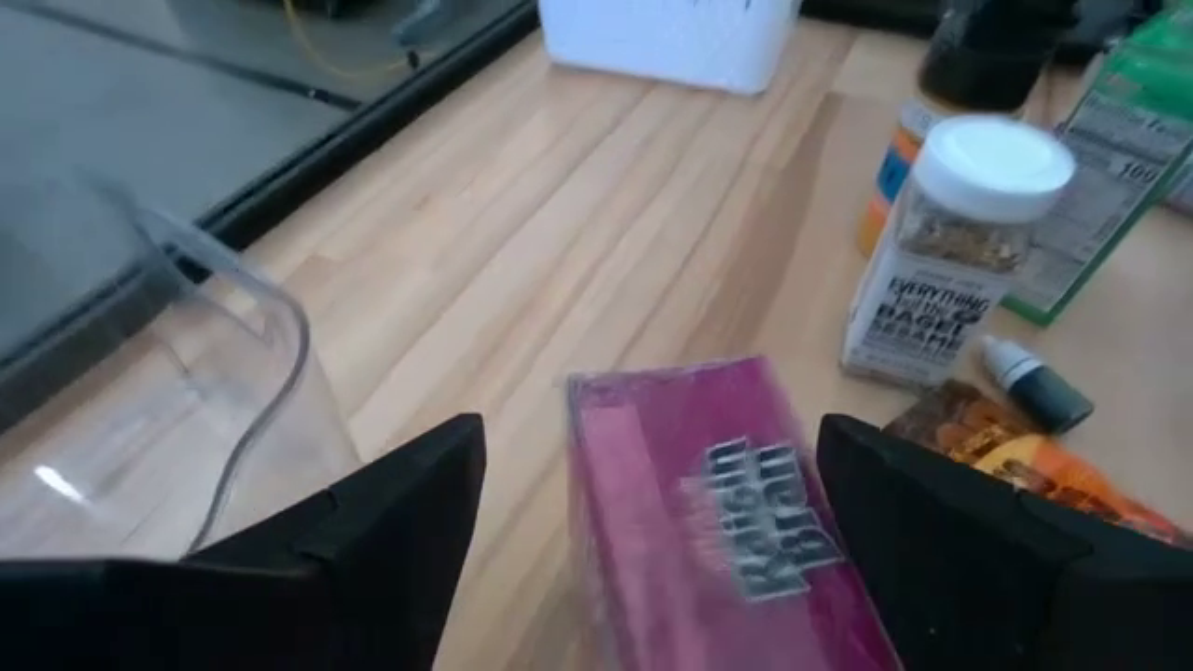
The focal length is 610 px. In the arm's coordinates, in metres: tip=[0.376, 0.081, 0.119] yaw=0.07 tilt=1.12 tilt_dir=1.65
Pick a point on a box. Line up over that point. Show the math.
Box: pixel (718, 504)
Going straight down, the gripper lands at: (655, 469)
Offset right in the picture ~ 0.011 m
Offset up in the picture ~ -0.008 m
Picture right, in the arm's axes = (cos(yaw), sin(yaw)) = (cos(0.07), sin(0.07)) = (0.998, 0.070)
Picture up, in the arm's axes = (-sin(yaw), cos(yaw)) = (-0.070, 0.998)
Move = offset right * picture right + offset up * picture up = 0.011 * (0.998, 0.070) + (-0.008) * (-0.070, 0.998) = (0.012, -0.007) m
New position = tip + move = (0.376, 0.081) + (0.012, -0.007) = (0.388, 0.074) m
Length of the move = sqrt(0.012**2 + (-0.007)**2) = 0.014 m
Lined up before moving (within 0.02 m)? 0.014 < 0.02, so yes
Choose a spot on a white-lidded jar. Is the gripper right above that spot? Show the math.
White-lidded jar: pixel (951, 243)
Going straight down, the gripper lands at: (655, 469)
Offset right in the picture ~ 0.110 m
Offset up in the picture ~ 0.105 m
Picture right, in the arm's axes = (cos(yaw), sin(yaw)) = (cos(0.07), sin(0.07)) = (0.998, 0.070)
Picture up, in the arm's axes = (-sin(yaw), cos(yaw)) = (-0.070, 0.998)
Move = offset right * picture right + offset up * picture up = 0.110 * (0.998, 0.070) + 0.105 * (-0.070, 0.998) = (0.102, 0.112) m
New position = tip + move = (0.376, 0.081) + (0.102, 0.112) = (0.478, 0.193) m
Length of the move = sqrt(0.102**2 + 0.112**2) = 0.151 m
Lined up (within 0.02 m)? 0.151 >= 0.02, so no
